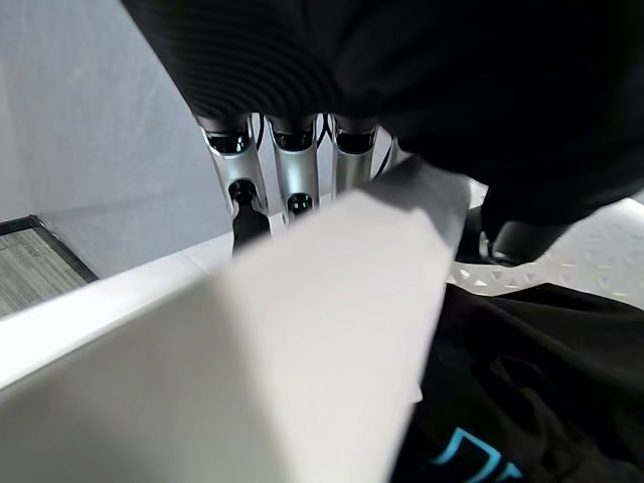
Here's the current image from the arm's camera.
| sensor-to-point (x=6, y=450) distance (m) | 0.05 |
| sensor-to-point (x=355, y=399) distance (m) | 0.07 |
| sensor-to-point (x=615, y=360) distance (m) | 0.16 |
